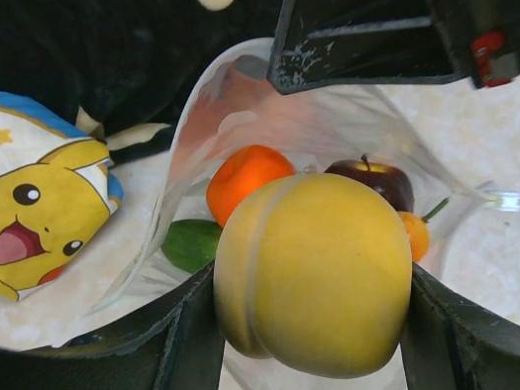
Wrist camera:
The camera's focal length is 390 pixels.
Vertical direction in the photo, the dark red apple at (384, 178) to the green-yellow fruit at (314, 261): down.
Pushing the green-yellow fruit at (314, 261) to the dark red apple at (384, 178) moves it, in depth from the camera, farther
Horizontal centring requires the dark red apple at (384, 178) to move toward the left.
